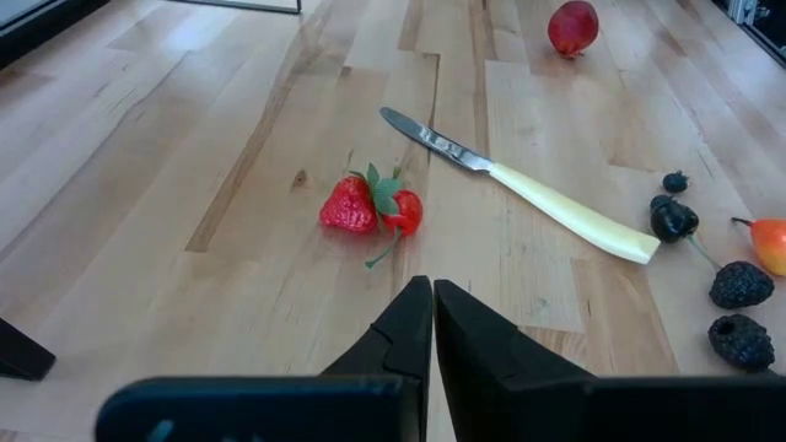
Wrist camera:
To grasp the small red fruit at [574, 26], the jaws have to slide right.
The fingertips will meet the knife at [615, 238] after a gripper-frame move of 0.12 metres right, 0.03 metres down and 0.12 metres forward.
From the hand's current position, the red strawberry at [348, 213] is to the left.
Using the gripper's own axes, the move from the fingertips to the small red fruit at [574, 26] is 0.16 metres right, 0.11 metres up and 0.33 metres forward.
